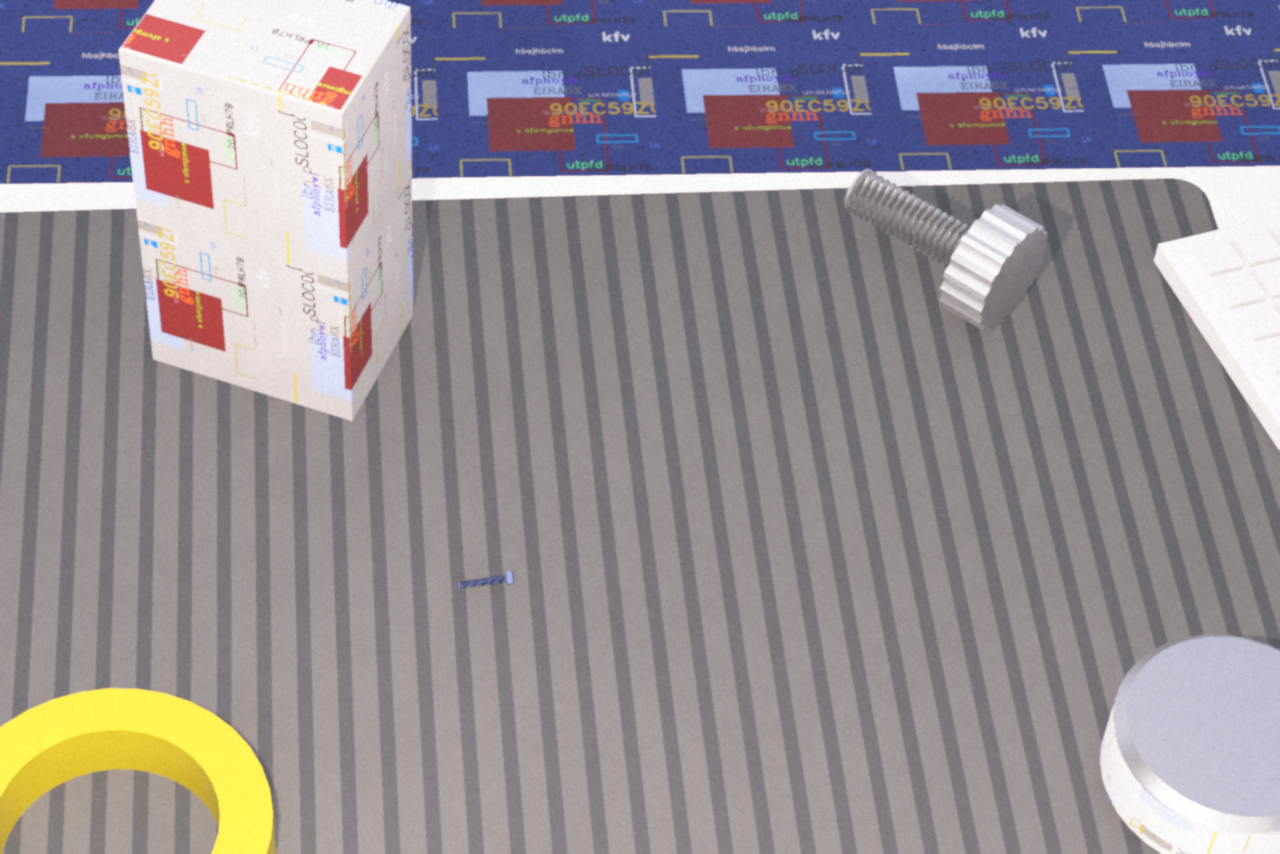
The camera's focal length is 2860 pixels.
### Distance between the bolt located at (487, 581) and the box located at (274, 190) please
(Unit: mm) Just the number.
165

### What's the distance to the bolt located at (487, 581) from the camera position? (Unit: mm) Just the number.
1067

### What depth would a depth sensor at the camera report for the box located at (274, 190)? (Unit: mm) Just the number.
1037

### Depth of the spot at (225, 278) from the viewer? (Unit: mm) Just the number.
1083

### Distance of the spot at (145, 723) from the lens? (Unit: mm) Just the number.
992

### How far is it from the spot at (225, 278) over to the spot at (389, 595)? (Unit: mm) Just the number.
136

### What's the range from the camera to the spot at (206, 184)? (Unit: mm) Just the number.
1048

